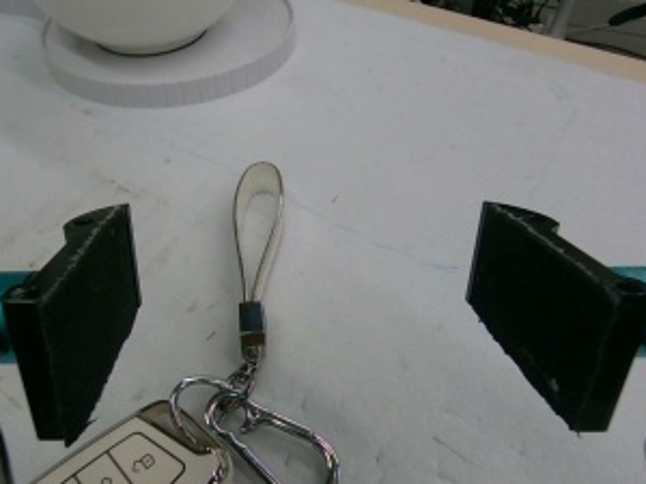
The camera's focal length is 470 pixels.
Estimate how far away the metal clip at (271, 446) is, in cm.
14.4
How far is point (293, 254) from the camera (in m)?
0.20
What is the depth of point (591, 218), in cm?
20.6
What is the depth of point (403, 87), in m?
0.28
